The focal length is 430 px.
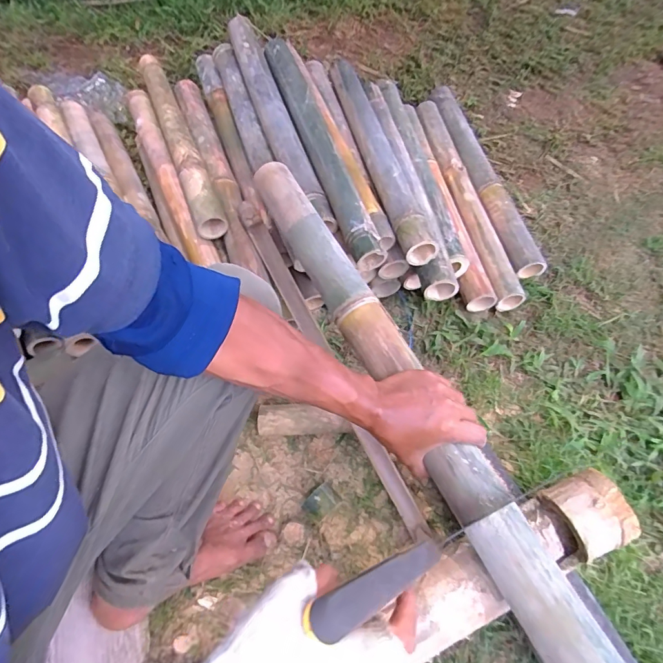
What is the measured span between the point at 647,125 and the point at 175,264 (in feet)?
4.603

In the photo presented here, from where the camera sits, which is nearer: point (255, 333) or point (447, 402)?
point (255, 333)

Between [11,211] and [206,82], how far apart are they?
0.990 meters

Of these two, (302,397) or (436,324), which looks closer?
(302,397)

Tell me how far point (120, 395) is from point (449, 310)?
2.052ft

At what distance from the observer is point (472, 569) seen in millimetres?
509

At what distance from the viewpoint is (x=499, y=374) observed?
81.4 centimetres

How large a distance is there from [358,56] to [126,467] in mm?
1348

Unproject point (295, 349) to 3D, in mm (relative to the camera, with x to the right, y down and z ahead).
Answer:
(-35, 18, 425)

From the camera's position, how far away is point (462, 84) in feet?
4.146

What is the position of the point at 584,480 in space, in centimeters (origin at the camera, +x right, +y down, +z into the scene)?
(32.0, 18.9, 54.8)

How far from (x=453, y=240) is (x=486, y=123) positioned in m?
0.566

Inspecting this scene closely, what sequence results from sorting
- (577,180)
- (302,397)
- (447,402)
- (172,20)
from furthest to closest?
(172,20) > (577,180) > (447,402) > (302,397)

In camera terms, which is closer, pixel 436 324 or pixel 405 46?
pixel 436 324

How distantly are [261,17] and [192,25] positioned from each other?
0.216 meters

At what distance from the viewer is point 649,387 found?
30.43 inches

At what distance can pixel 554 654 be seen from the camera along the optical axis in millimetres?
414

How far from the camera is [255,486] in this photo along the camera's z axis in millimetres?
705

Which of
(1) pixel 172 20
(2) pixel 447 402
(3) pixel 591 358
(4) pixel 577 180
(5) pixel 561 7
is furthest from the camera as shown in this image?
(5) pixel 561 7

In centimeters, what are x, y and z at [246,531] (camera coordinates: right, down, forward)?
(-12.9, 30.1, 65.3)

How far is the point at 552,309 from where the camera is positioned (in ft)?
2.889

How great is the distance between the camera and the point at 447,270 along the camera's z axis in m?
0.745

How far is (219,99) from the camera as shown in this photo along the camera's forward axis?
0.999 meters
